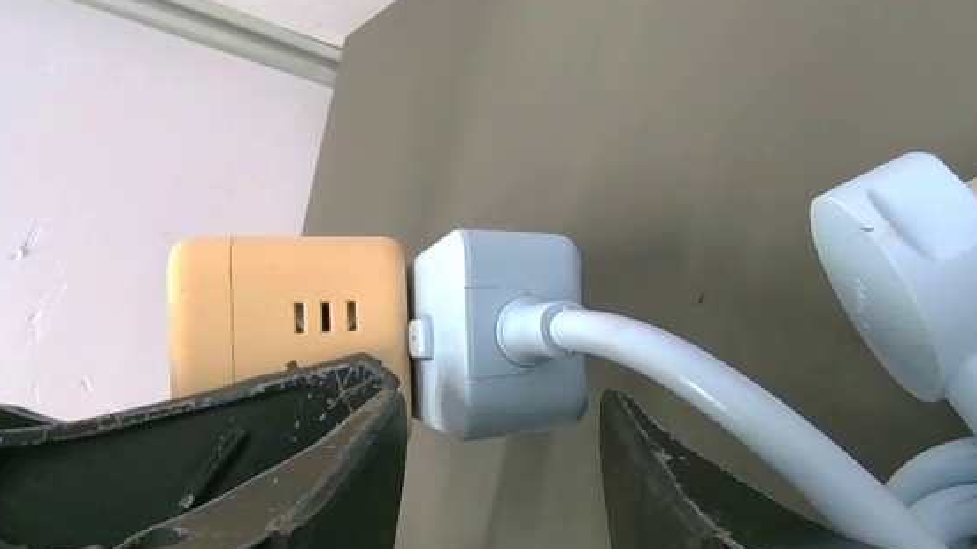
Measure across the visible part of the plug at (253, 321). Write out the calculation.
Real size ≈ 5.5 cm
Opposite edges: (169, 321), (406, 321)
Apparent size = 406 - 169 = 237 px
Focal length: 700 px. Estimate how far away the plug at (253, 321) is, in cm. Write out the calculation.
Distance = focal length × real size / apparent size = 700 × 5.5 / 237 = 16.2 cm
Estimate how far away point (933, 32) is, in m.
0.134
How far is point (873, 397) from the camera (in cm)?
13.1
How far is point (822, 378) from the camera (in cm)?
14.1
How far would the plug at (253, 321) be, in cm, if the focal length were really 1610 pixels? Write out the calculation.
Distance = focal length × real size / apparent size = 1610 × 5.5 / 237 = 37.4 cm
